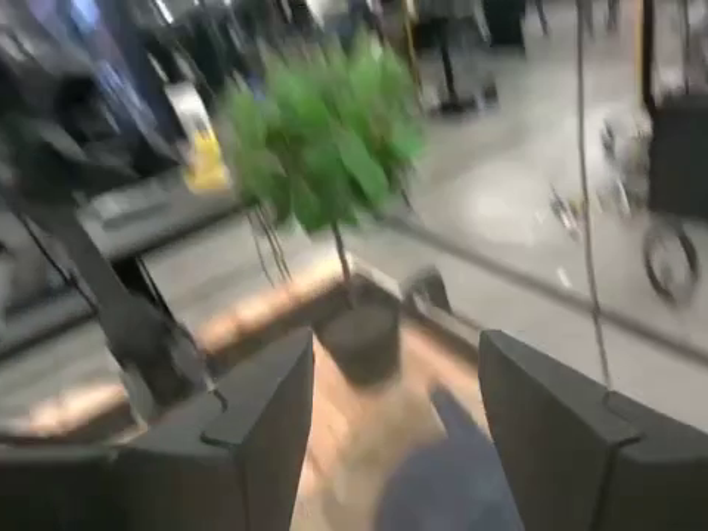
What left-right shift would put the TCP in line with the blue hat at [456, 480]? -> Right by 7 cm.
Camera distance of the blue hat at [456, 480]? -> 40 cm.
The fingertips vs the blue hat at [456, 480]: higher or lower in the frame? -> Higher.
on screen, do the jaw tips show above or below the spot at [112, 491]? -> Above.
